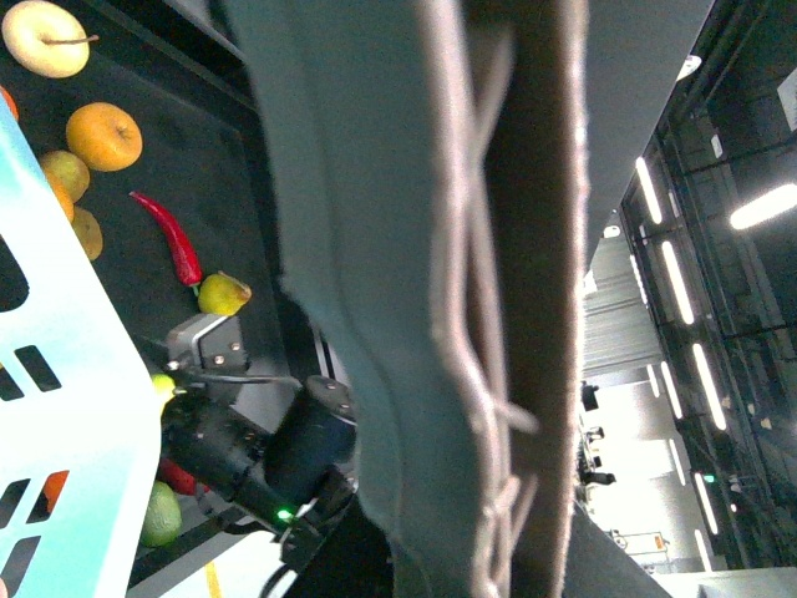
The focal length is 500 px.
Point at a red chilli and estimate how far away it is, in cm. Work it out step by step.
Pixel: (183, 256)
Edge pixels: (147, 196), (197, 283)
Size in pixels = sqrt((197 - 147)**2 + (283 - 196)**2) = 100 px
Actual size ~ 13.9 cm
Distance from the camera = focal length * actual size / size in pixels = 500 * 13.9 / 100 = 69.5 cm
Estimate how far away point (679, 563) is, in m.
0.065
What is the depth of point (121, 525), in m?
0.208
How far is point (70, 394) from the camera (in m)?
0.235
